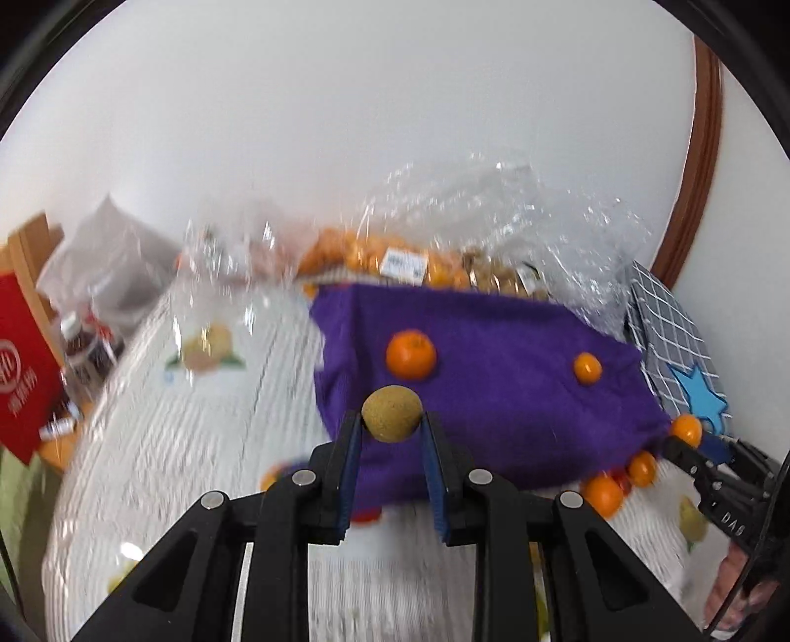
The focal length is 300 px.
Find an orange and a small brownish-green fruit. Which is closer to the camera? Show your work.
Orange: pixel (410, 350), depth ≈ 24.8 cm
Small brownish-green fruit: pixel (393, 409), depth ≈ 11.4 cm
Compare the depths: 11.4 < 24.8
Answer: small brownish-green fruit
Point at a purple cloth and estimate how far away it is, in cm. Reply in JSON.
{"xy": [503, 388], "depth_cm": 27.2}
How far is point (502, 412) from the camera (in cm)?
25.0
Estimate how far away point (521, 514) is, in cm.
6.1
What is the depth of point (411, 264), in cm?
38.5
